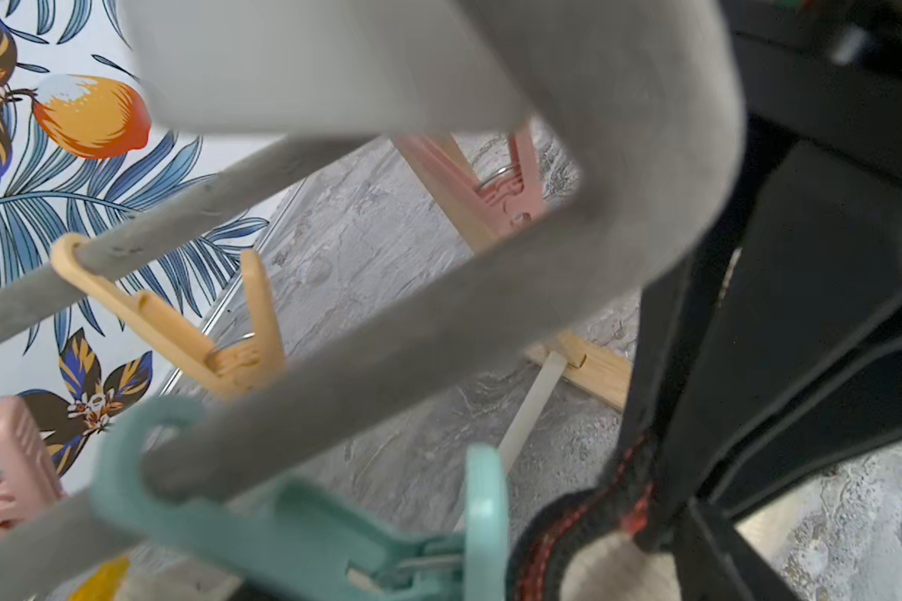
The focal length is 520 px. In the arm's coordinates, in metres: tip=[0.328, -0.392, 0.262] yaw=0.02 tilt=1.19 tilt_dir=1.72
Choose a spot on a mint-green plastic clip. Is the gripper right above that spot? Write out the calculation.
Mint-green plastic clip: at (294, 559)
Where the gripper would land: (513, 533)
Offset right in the image: about -0.020 m
Offset up in the image: about -0.008 m
Image right, in the arm's axes = (cos(yaw), sin(yaw)) = (cos(0.02), sin(0.02)) = (1.000, 0.020)
Image up, in the arm's axes = (-sin(yaw), cos(yaw)) = (-0.020, 1.000)
Move = offset right * image right + offset up * image up = -0.020 * (1.000, 0.020) + (-0.008) * (-0.020, 1.000) = (-0.020, -0.008) m
Target = tip + move = (0.328, -0.392) + (-0.020, -0.008) = (0.308, -0.400) m
Distance to move = sqrt((-0.020)^2 + (-0.008)^2) = 0.022 m
Lined up (within 0.02 m)? 0.022 >= 0.02, so no
